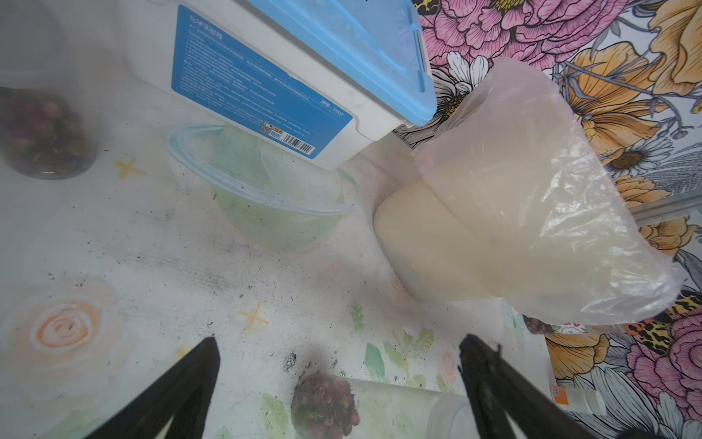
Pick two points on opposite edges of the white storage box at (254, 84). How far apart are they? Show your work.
Physical size ≈ 30.8 cm
Edges: (152, 84), (432, 84)
Size in the image = 432 - 152 = 280 px
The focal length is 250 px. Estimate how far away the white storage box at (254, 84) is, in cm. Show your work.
Distance from the camera = focal length * physical size / size in the image = 250 * 30.8 / 280 = 27.5 cm
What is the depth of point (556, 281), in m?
0.227
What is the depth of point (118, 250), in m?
0.212
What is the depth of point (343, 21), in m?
0.218
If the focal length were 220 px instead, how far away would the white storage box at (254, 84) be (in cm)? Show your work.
Distance from the camera = focal length * physical size / size in the image = 220 * 30.8 / 280 = 24.2 cm
